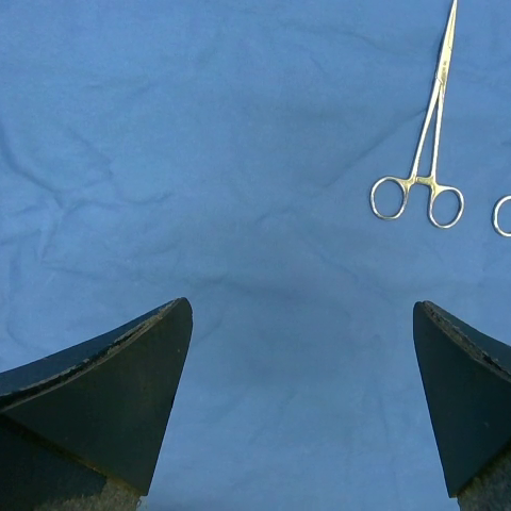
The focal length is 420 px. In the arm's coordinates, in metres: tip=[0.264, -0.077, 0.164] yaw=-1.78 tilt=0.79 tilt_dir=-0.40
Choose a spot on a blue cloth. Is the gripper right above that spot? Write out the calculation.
Blue cloth: pixel (193, 149)
Going straight down, the gripper lands at: (273, 261)
Error right in the picture ≈ -0.052 m
Error up in the picture ≈ 0.074 m
Picture right, in the arm's axes = (cos(yaw), sin(yaw)) = (cos(-1.78), sin(-1.78)) = (-0.208, -0.978)
Picture up, in the arm's axes = (-sin(yaw), cos(yaw)) = (0.978, -0.208)
Move = error right · picture right + error up · picture up = -0.052 · (-0.208, -0.978) + 0.074 · (0.978, -0.208) = (0.083, 0.035) m
Goal = tip + move = (0.264, -0.077) + (0.083, 0.035) = (0.347, -0.042) m
Length of the move = √(0.083² + 0.035²) = 0.090 m
Lined up (within 0.02 m)? 0.090 ≥ 0.02, so no
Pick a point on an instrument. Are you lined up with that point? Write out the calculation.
Instrument: pixel (429, 180)
Going straight down, the gripper lands at: (273, 261)
Error right in the picture ≈ 0.112 m
Error up in the picture ≈ 0.057 m
Picture right, in the arm's axes = (cos(yaw), sin(yaw)) = (cos(-1.78), sin(-1.78)) = (-0.208, -0.978)
Picture up, in the arm's axes = (-sin(yaw), cos(yaw)) = (0.978, -0.208)
Move = error right · picture right + error up · picture up = 0.112 · (-0.208, -0.978) + 0.057 · (0.978, -0.208) = (0.032, -0.121) m
Goal = tip + move = (0.264, -0.077) + (0.032, -0.121) = (0.296, -0.198) m
Length of the move = √(0.032² + (-0.121)²) = 0.125 m
Lined up (within 0.02 m)? 0.125 ≥ 0.02, so no
